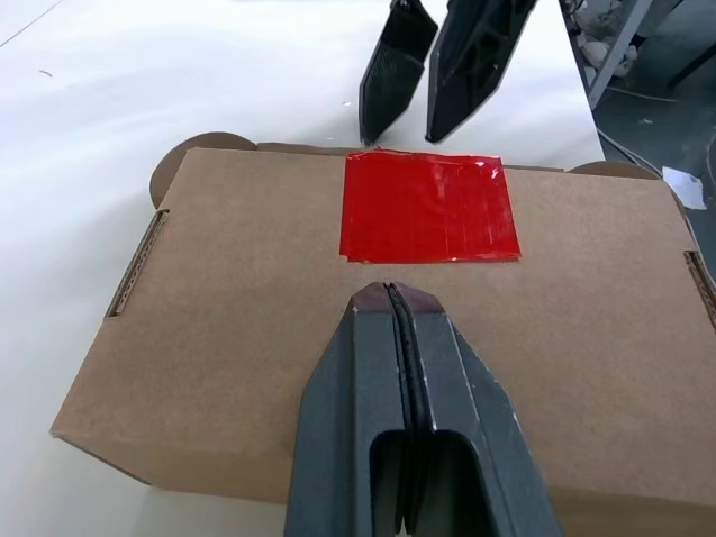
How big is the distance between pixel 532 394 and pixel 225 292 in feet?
0.260

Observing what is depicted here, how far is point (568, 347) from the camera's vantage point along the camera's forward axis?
0.351ft

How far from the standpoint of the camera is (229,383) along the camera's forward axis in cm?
10.1

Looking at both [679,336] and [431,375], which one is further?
[679,336]

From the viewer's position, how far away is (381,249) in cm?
12.9

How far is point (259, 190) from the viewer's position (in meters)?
0.142

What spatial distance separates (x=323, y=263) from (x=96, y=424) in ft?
0.219

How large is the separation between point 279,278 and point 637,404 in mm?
91

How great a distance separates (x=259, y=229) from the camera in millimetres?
131

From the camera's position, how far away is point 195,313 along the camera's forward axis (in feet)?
0.370

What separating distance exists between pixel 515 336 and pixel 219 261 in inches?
3.19

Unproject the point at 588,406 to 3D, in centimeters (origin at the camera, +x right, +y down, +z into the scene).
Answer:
(5.1, 3.1, 9.7)

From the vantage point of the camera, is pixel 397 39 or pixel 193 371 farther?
pixel 397 39

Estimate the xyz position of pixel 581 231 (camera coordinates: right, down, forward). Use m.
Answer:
(0.068, -0.011, 0.133)

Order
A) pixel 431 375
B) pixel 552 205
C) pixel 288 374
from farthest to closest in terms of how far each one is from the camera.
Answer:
1. pixel 552 205
2. pixel 288 374
3. pixel 431 375

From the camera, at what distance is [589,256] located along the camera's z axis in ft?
0.415

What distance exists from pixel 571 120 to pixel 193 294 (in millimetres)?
197

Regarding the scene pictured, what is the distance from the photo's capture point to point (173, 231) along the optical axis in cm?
13.1

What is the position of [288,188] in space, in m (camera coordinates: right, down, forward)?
(-0.023, -0.026, 0.144)

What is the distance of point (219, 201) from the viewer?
138 mm

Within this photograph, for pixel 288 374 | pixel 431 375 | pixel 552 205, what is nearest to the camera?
pixel 431 375

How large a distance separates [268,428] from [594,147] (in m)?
0.174
